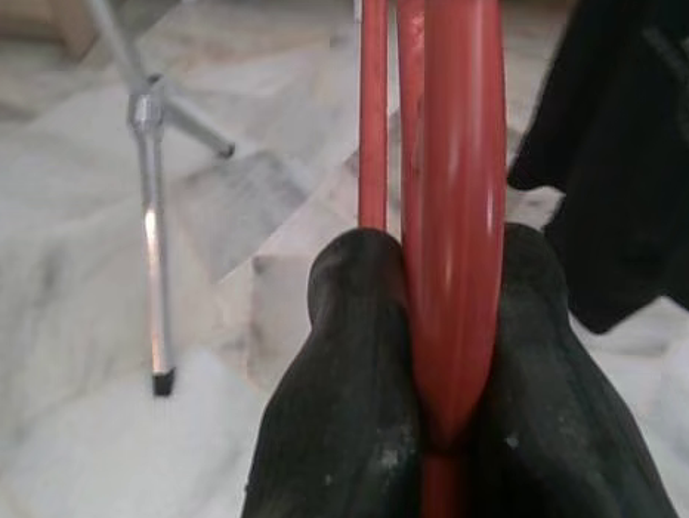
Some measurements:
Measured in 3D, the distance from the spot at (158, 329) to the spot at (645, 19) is 654 millimeters.
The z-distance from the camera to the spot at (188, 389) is 791 millimeters.
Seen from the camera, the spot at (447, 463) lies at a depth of 63 millimeters.
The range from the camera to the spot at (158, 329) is 785 millimeters.
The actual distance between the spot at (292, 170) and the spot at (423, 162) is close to 943 millimeters.
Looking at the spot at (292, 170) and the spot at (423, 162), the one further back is the spot at (292, 170).
